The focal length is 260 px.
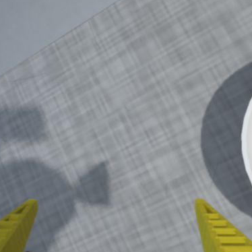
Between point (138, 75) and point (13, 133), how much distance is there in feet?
0.469

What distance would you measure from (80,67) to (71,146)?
0.078 metres

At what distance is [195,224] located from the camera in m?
0.224

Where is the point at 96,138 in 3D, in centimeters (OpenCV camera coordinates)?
(-2.8, 1.2, 25.3)

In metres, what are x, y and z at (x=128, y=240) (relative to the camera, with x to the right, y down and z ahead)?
(0.003, 0.103, 0.239)

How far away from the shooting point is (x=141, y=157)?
0.788 ft

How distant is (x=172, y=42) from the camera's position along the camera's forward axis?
23.8cm

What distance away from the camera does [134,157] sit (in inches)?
9.53

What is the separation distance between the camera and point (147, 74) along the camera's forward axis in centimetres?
24.3

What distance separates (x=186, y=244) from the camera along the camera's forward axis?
0.739 feet

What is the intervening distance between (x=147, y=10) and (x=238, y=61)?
0.312 feet

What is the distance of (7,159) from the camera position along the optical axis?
0.916 ft

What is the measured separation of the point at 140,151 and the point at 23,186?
0.127 m

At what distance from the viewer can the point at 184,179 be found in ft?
0.750

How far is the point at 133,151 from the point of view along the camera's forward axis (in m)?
0.243

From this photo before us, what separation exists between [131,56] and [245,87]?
105mm

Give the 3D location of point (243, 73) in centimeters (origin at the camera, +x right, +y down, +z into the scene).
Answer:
(9.9, -4.5, 22.0)
